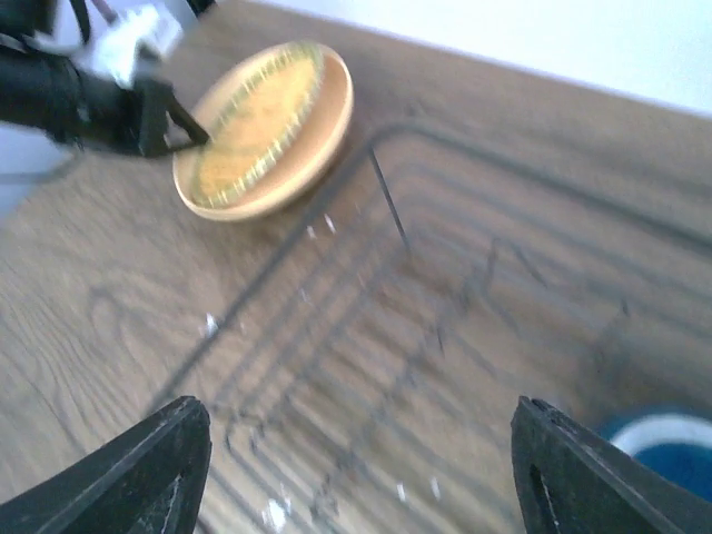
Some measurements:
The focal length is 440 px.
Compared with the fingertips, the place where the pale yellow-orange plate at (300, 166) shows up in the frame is higher.
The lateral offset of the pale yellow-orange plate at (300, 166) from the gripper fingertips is 5.1 cm left.
